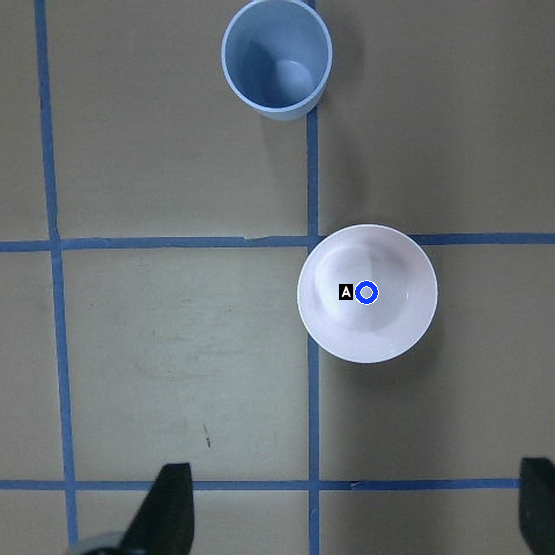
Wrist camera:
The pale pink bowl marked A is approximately 120mm in width.
